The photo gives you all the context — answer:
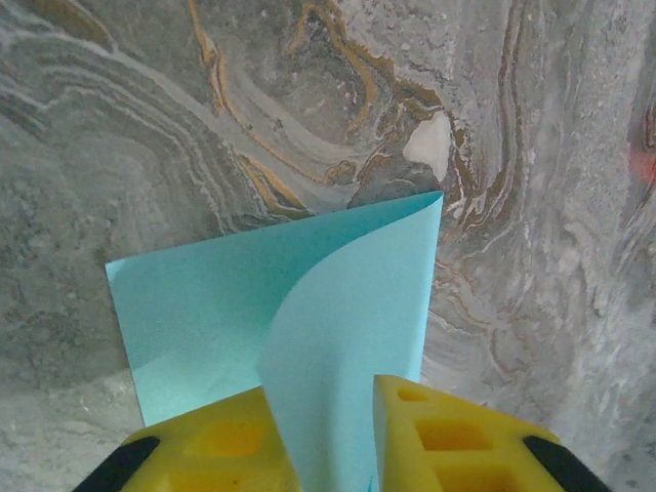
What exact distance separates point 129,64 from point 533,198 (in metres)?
0.15

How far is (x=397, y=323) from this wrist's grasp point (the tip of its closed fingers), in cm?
4.6

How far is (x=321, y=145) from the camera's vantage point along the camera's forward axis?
99 mm

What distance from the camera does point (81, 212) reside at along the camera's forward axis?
75 millimetres

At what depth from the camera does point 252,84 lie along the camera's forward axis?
8.4 cm

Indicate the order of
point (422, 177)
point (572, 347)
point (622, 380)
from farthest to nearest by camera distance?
point (622, 380) → point (572, 347) → point (422, 177)

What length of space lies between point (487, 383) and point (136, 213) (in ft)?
0.61

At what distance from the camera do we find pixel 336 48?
0.09 meters

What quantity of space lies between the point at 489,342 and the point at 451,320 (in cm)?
4.0

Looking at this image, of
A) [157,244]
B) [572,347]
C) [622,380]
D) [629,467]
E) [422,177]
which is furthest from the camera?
[629,467]

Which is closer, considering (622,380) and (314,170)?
(314,170)

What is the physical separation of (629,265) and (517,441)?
267 mm

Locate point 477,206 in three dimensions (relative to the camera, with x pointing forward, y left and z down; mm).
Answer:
(145, -52, -14)

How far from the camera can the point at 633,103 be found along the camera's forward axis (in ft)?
0.62

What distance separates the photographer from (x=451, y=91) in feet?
0.39

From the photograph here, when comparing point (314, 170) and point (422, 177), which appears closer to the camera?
point (314, 170)

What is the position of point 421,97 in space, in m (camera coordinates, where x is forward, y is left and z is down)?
(0.112, -0.025, -0.042)

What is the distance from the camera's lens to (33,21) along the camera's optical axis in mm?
62

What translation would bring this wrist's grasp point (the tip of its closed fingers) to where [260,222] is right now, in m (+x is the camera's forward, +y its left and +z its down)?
(0.004, 0.019, -0.041)

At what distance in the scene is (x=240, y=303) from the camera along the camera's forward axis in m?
0.10

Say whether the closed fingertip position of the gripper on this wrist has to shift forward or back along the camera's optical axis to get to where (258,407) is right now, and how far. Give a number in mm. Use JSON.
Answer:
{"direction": "back", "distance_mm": 19}

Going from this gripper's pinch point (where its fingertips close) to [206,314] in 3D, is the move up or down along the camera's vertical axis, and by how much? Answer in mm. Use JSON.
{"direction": "up", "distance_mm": 19}

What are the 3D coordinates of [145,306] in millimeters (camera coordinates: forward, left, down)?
(86, 41, 13)

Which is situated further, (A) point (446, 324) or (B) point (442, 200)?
(A) point (446, 324)

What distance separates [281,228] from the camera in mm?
100

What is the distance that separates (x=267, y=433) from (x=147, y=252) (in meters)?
0.04
